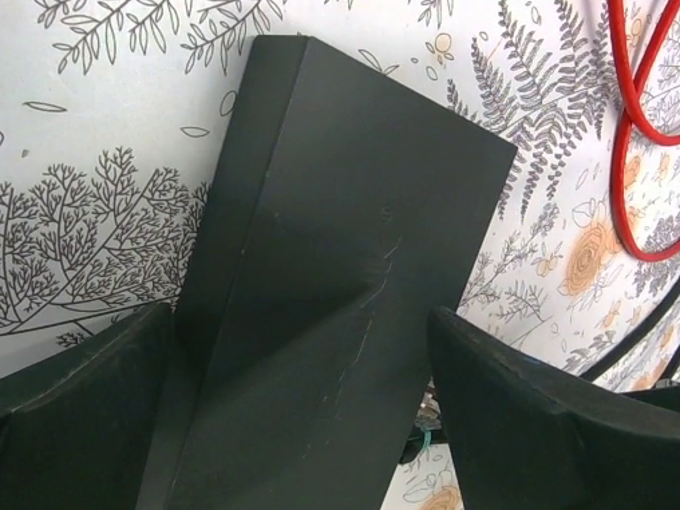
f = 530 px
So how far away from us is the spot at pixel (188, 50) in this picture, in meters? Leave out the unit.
0.129
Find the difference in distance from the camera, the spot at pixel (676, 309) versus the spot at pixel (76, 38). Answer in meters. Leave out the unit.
0.343
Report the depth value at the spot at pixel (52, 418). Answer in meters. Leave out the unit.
0.077
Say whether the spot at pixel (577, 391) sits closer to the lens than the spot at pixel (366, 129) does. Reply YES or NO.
YES
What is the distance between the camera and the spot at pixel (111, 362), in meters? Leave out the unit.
0.101
